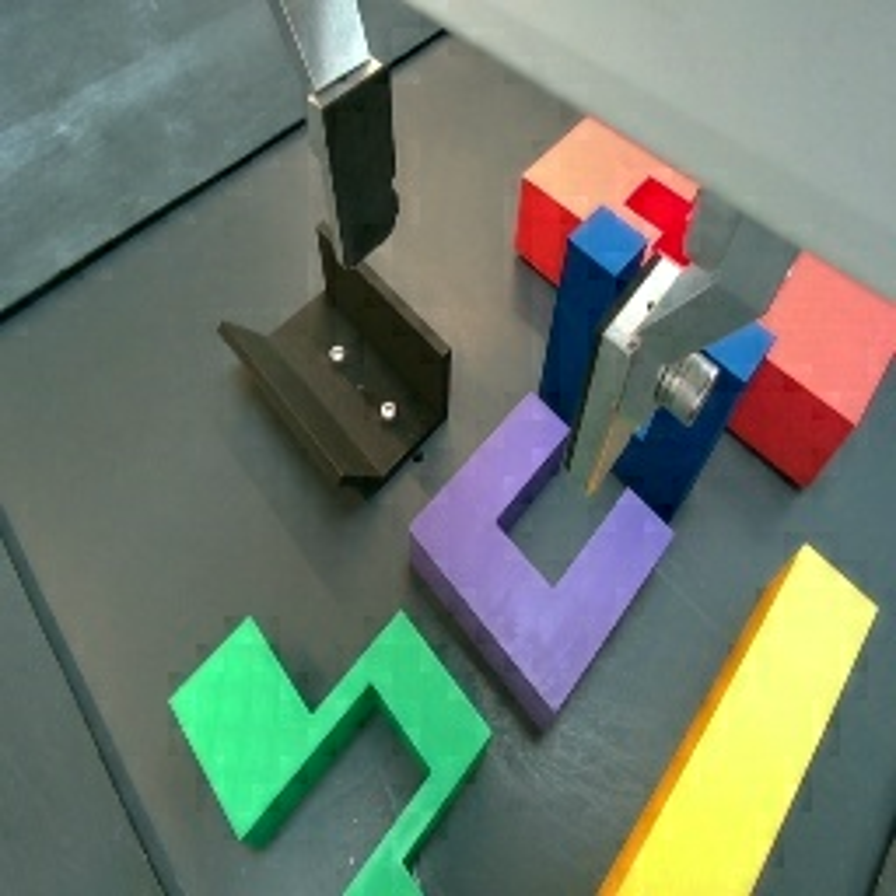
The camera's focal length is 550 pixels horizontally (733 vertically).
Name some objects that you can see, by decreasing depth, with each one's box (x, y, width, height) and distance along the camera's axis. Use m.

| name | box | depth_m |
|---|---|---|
| red block | [626, 178, 67, 88] | 0.384 |
| red block | [514, 119, 182, 165] | 0.382 |
| black metal bracket | [220, 224, 232, 270] | 0.358 |
| red block | [728, 256, 168, 230] | 0.310 |
| blue block | [612, 322, 162, 200] | 0.296 |
| blue block | [539, 206, 109, 218] | 0.274 |
| purple U-shaped block | [410, 396, 262, 332] | 0.262 |
| green zigzag block | [168, 612, 322, 284] | 0.245 |
| yellow rectangular block | [598, 546, 280, 350] | 0.221 |

